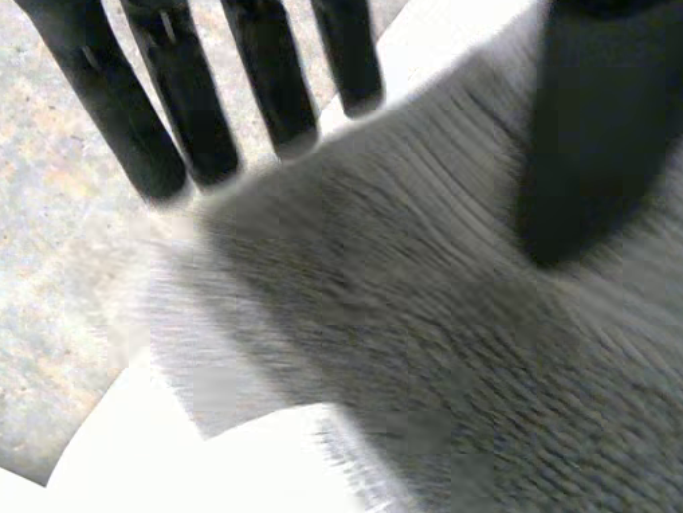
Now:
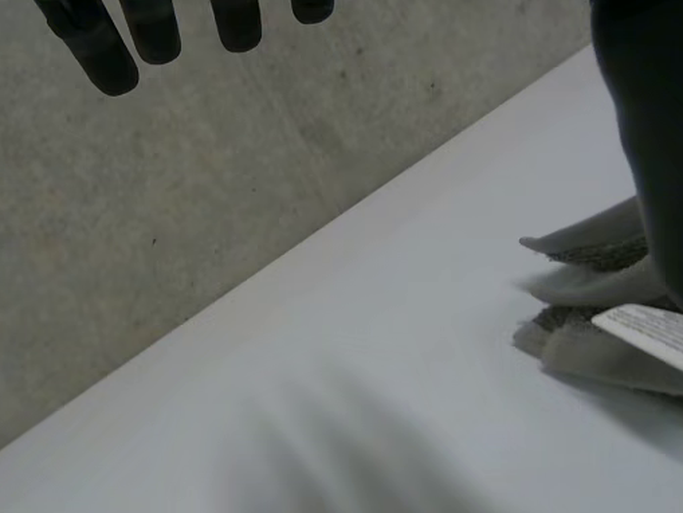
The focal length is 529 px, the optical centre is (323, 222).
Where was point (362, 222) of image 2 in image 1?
[410, 31]
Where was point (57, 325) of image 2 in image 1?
[114, 252]
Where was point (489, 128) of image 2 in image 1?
out of view
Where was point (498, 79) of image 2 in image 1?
out of view
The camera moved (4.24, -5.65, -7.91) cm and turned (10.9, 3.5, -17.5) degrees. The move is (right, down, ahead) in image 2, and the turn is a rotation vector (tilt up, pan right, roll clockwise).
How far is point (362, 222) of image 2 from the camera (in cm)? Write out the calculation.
Same point in image 1: (410, 31)
Lens distortion: small
With the camera's turn undone = (410, 31) rotated by (-10.9, -3.5, 17.5) degrees = (410, 166)
Parallax in y = 166 - 222 = -56 px
Pixels from centre = 166 - 222 = -56 px
Depth = (focal length · move down - pixels from centre · move ahead) / parallax = (529 · (-5.65) - (-56) · (-7.91)) / (-56) = (-2988.85 - 442.96) / (-56) = -3431.81 / (-56) = 61.3 cm
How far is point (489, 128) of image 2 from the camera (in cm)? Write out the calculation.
Same point in image 1: out of view, so can't triangulate
Depth ≈ 69.0 cm
